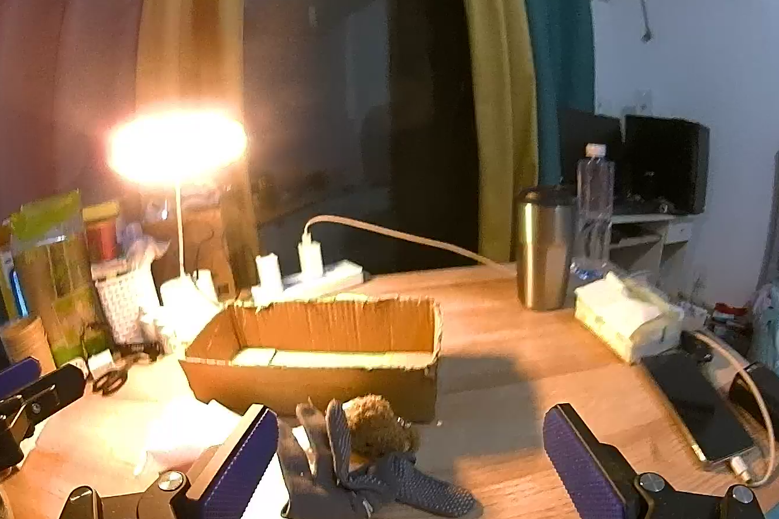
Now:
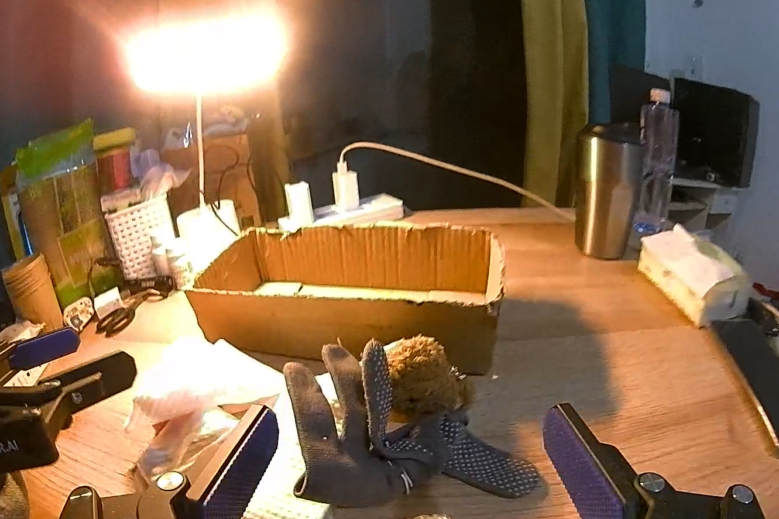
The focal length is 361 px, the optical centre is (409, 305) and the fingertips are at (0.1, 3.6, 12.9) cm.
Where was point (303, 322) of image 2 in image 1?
[279, 387]
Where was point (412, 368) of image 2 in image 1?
[365, 420]
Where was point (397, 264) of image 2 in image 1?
[356, 332]
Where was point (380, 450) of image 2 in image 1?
[345, 483]
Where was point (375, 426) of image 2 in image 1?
[339, 465]
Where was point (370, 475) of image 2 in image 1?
[338, 502]
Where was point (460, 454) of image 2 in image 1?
[410, 485]
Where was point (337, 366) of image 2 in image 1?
[308, 421]
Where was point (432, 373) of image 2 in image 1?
[381, 424]
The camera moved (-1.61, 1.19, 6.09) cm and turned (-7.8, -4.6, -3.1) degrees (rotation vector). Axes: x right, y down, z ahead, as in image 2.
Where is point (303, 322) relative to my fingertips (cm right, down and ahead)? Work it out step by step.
Match in image 1: (279, 387)
Lens distortion: small
Corrected for the turn = (279, 387) rotated by (7.8, 4.6, 3.1) degrees = (310, 329)
Shift in x = 310 - 303 = 7 px, too small to triangulate
Depth: about 25.7 cm
Right of the camera: about -7.8 cm
Down from the camera: about 1.3 cm
Offset = (right, down, depth) - fingertips = (-7.8, 1.3, 25.7) - (0.1, 3.6, 12.9) = (-7.9, -2.3, 12.8) cm
Between the fingers? no
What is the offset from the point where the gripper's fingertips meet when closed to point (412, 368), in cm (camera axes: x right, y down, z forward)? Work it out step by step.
Match in image 1: (365, 420)
Lens distortion: too large to triangulate
Depth: about 18.8 cm
Right of the camera = (x - centre x) * depth / focal length = (412 - 409) * 18.8 / 361 = 0.2 cm
Down from the camera = (y - centre y) * depth / focal length = (368 - 305) * 18.8 / 361 = 3.3 cm
Offset = (right, down, depth) - fingertips = (0.2, 3.3, 18.8) - (0.1, 3.6, 12.9) = (0.1, -0.3, 5.9) cm
Between the fingers? no
